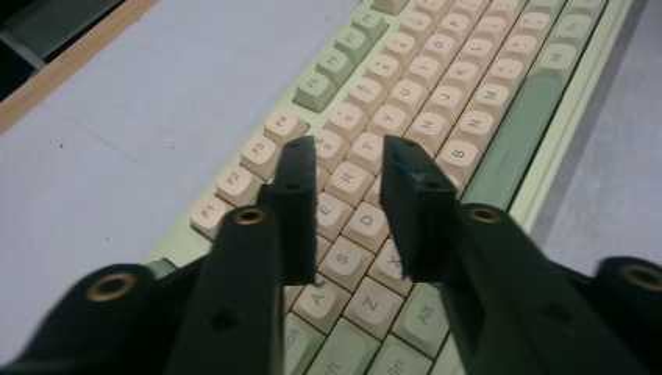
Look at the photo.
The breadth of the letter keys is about 17 millimeters.
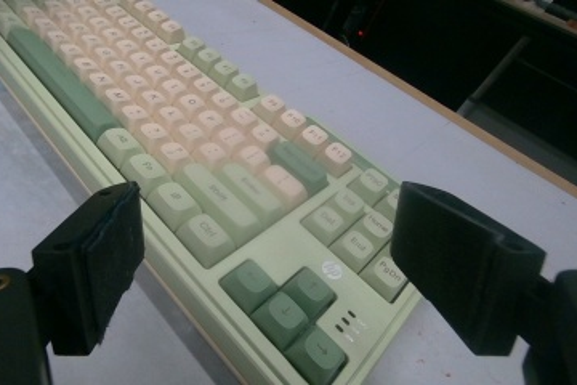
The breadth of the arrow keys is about 17 millimeters.
